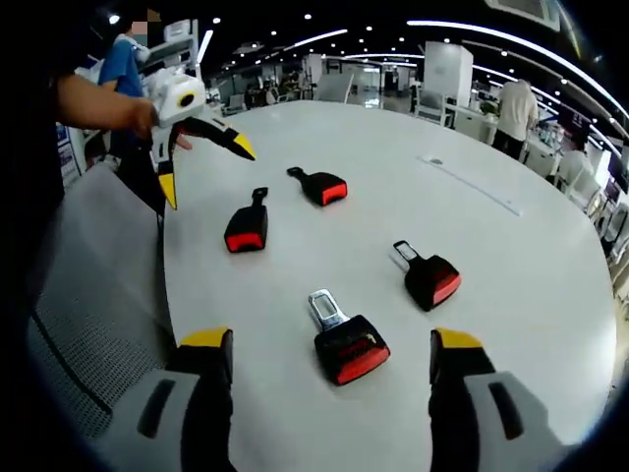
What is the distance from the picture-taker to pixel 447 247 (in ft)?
0.781

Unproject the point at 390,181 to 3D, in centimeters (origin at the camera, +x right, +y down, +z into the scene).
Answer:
(12.7, -11.2, 36.4)

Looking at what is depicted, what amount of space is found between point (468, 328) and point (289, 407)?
0.181m

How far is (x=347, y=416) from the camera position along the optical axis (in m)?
0.117

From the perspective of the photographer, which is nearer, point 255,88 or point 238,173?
point 238,173

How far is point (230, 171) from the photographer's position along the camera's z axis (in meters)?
0.440

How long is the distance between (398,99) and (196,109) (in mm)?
6027

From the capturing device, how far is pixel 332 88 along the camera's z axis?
134.7cm

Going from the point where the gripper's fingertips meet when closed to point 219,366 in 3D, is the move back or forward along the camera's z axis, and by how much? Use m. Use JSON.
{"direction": "back", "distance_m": 0.055}

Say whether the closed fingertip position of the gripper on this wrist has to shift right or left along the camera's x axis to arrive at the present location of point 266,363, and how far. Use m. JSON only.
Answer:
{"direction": "left", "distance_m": 0.052}

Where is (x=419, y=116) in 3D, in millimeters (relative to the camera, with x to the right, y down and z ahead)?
(1333, -1726, 2272)

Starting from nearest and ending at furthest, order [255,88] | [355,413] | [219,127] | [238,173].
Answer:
[355,413], [219,127], [238,173], [255,88]

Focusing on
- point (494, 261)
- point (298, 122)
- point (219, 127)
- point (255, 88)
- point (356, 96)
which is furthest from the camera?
point (356, 96)

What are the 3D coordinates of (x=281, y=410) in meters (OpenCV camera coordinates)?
(-0.033, 0.134, 0.121)

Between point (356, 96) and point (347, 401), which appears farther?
point (356, 96)

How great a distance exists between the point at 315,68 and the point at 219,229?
21.789ft

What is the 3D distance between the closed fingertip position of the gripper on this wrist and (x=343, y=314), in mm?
60

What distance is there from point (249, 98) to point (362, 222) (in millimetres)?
5802

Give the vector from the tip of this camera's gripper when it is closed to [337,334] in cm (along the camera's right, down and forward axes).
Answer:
(0.7, 1.0, 2.2)

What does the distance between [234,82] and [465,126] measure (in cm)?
565.8

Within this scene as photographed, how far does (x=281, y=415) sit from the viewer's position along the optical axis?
0.387 ft

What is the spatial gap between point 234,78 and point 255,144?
5873mm

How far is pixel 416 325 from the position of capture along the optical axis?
0.557 ft

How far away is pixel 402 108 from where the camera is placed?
4225 millimetres

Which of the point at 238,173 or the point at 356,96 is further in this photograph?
the point at 356,96

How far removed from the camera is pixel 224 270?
0.749 ft

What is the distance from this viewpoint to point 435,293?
0.547ft
